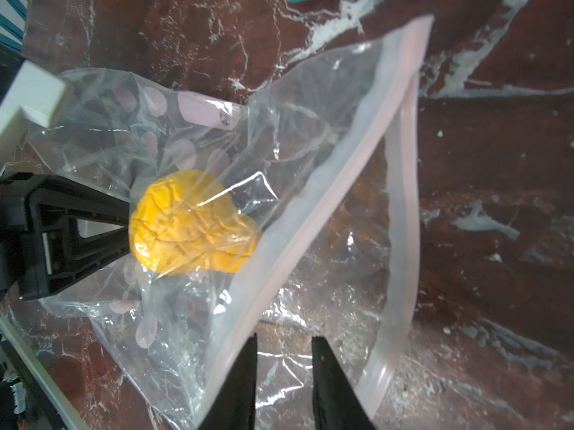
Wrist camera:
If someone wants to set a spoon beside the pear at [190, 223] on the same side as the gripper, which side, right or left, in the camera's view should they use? right
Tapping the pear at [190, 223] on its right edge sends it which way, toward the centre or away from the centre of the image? away from the centre
